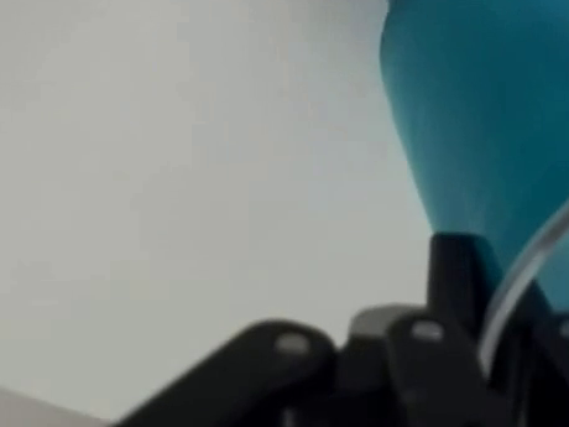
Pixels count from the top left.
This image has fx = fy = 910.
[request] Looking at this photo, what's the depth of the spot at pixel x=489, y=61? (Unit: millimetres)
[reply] About 185 mm
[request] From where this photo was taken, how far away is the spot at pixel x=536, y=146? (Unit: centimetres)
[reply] About 15.5 cm
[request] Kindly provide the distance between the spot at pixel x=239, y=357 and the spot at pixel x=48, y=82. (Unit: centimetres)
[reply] About 16.5 cm
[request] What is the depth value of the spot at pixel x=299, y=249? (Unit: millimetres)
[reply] About 305 mm
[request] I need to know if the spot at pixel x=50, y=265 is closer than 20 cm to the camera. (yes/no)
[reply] No
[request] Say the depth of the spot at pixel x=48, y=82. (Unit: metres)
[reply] About 0.262 m
